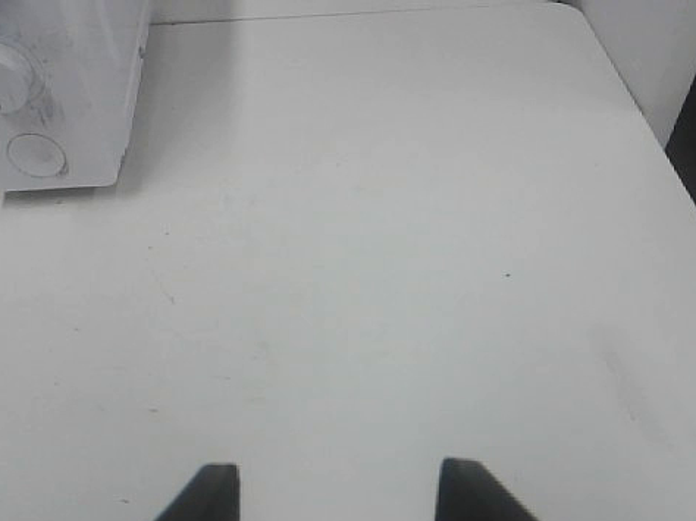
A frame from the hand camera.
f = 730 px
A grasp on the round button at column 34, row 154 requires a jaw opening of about 36 mm.
